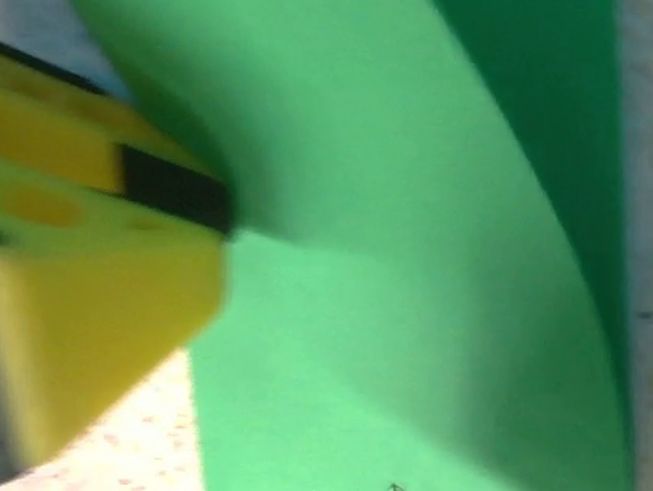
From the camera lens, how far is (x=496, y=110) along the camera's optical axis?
8.6cm

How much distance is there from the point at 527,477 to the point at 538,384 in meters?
0.017

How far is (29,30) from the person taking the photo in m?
0.158

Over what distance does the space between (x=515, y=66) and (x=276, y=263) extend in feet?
0.190

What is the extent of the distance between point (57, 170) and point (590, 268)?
0.301ft

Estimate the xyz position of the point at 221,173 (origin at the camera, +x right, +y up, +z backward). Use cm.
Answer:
(-2.1, 1.4, -12.5)

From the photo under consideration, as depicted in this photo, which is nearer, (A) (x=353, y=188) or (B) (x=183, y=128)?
(A) (x=353, y=188)

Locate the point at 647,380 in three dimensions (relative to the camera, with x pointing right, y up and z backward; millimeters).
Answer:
(44, -18, -80)

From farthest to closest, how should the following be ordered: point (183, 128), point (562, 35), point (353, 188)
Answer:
point (183, 128) > point (353, 188) > point (562, 35)

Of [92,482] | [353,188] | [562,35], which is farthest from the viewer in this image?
[92,482]

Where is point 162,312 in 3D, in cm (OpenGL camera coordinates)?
(-2.5, -1.0, -9.5)

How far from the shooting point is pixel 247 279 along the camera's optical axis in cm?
12.7

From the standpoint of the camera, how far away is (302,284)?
0.384 ft

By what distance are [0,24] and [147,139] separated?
0.073 m

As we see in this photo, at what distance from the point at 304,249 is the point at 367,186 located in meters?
0.019

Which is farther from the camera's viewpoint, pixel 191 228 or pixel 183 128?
pixel 183 128

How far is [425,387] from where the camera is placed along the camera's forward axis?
4.08 inches

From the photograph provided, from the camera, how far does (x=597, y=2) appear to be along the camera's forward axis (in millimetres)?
76

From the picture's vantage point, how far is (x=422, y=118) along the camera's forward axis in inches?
3.71

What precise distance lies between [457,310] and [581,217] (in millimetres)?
25

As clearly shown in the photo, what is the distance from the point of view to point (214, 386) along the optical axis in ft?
0.464

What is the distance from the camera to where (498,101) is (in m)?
0.086
